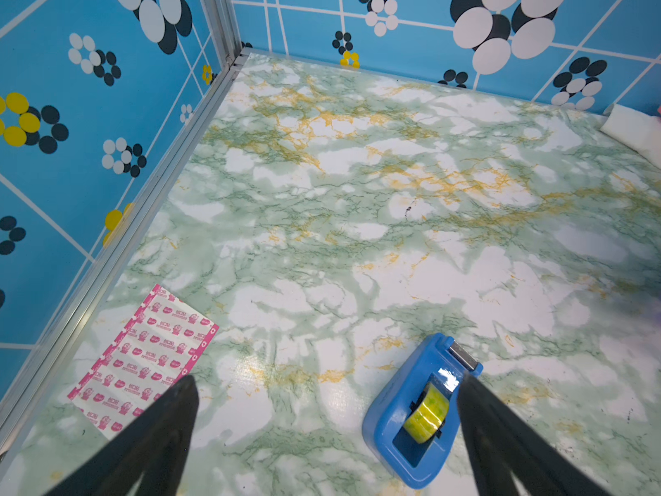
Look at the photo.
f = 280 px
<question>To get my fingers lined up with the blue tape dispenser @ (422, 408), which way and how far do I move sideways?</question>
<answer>8.1 cm right</answer>
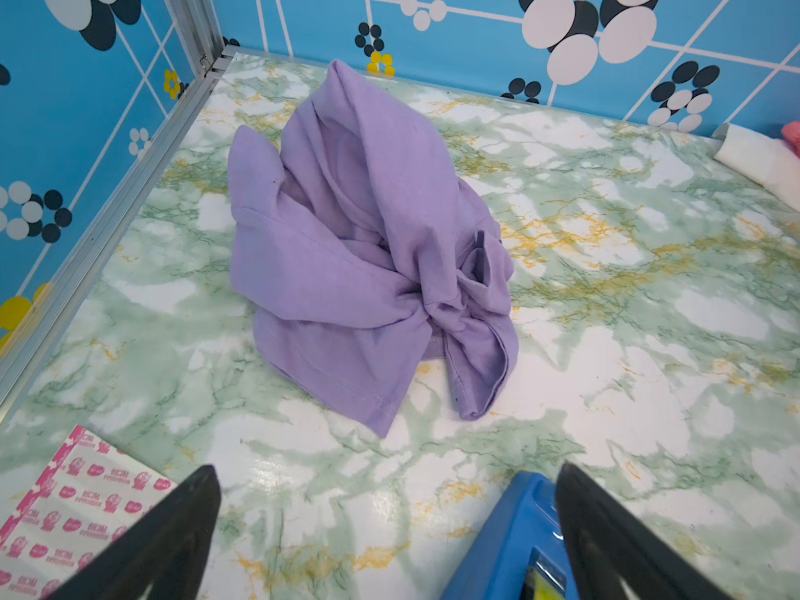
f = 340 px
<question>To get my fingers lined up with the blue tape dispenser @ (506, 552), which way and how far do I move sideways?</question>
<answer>7.0 cm right</answer>
